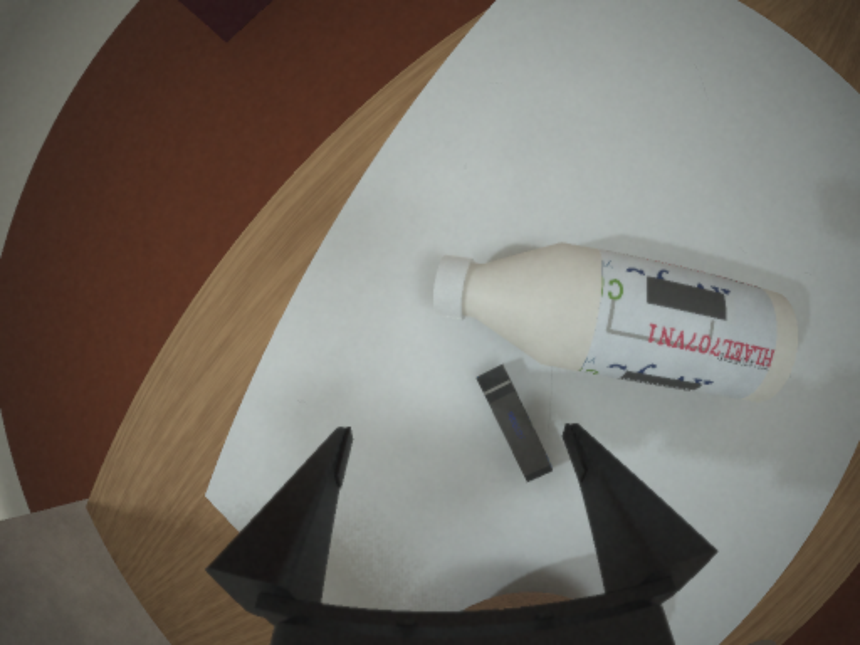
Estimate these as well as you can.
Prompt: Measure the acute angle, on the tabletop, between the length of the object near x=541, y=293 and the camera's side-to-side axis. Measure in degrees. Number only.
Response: 11

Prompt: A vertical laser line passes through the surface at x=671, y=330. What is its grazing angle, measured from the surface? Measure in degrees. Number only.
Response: 80

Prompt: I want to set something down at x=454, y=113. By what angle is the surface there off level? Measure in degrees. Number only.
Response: 0

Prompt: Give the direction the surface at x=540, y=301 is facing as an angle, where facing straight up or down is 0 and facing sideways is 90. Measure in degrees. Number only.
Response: 26

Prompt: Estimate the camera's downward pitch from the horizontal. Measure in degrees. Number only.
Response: 76

